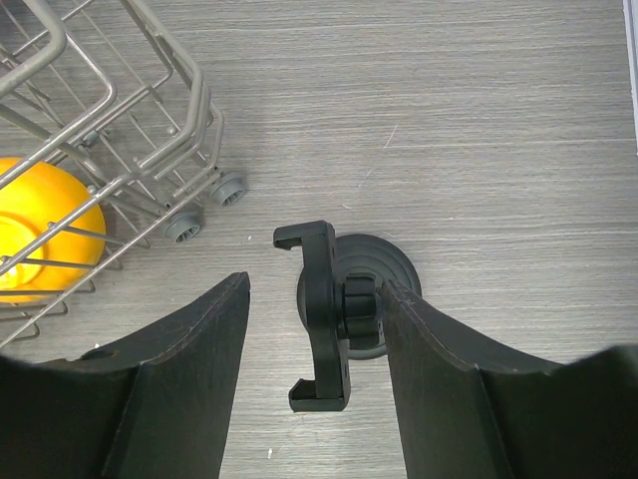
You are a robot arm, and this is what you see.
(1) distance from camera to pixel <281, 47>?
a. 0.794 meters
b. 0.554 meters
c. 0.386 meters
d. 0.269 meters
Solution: c
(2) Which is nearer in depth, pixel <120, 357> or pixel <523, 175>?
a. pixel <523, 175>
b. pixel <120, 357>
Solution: b
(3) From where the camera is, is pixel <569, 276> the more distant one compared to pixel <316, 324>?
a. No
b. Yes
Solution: b
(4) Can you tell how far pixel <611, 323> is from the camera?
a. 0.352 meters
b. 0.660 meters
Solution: a
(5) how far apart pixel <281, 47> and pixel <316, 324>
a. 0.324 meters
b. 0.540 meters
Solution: a
